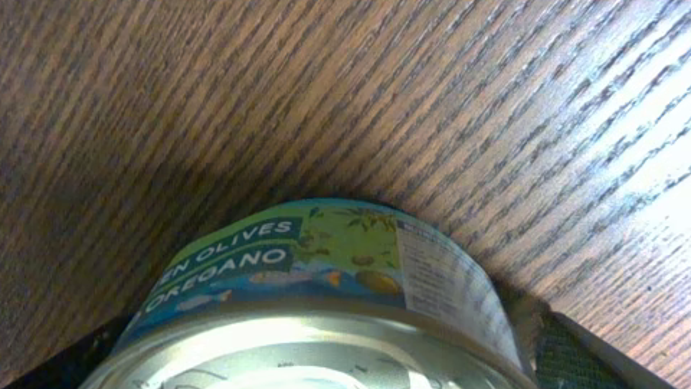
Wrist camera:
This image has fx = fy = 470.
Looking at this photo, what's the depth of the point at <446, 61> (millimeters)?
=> Roughly 75 millimeters from the viewpoint.
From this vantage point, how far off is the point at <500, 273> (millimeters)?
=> Estimated at 92 millimeters.
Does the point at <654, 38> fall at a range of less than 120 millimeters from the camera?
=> yes
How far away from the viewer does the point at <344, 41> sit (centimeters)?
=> I'd estimate 7.4 centimeters.
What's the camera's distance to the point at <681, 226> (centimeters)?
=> It's roughly 8.8 centimeters from the lens.
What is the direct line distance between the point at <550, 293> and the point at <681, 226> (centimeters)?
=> I'd say 2.7 centimeters.
